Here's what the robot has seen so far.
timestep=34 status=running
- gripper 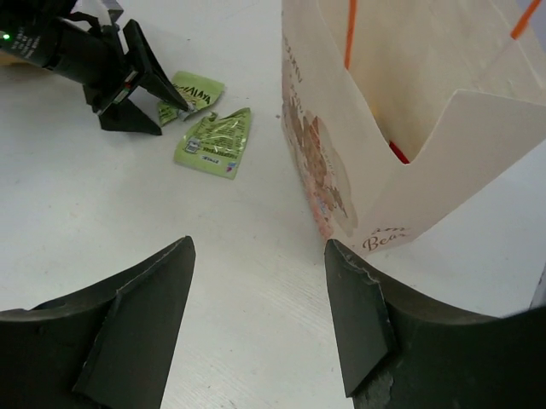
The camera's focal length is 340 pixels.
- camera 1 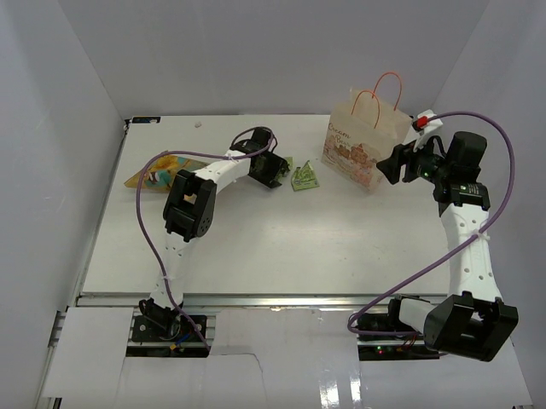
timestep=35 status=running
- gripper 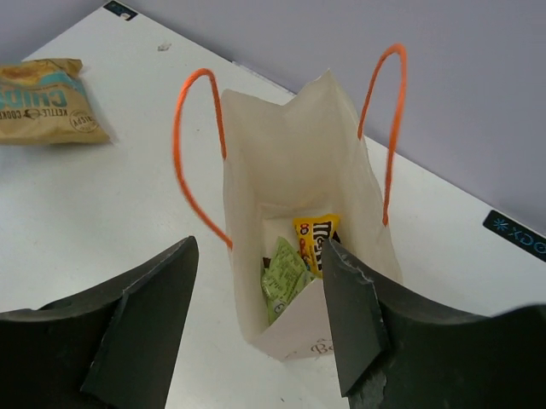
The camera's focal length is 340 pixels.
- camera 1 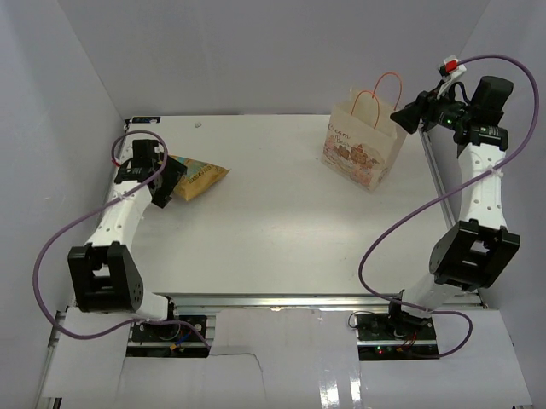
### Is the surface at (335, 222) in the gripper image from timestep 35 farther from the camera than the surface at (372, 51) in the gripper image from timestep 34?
Yes

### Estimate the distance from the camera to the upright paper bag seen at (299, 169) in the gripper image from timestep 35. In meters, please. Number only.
0.383

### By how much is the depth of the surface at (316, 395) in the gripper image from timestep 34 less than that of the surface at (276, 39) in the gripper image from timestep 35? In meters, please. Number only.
0.207

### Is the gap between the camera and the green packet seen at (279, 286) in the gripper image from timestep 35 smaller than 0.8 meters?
Yes

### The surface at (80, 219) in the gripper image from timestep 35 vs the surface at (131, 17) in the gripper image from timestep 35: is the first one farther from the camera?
No

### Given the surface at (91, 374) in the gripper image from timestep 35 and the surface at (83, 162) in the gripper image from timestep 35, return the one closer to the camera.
surface at (91, 374) in the gripper image from timestep 35

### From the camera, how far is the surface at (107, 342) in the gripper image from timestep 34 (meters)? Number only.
0.073

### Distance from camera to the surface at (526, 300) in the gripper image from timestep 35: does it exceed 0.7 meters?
No

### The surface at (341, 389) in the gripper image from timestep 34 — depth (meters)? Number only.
0.362

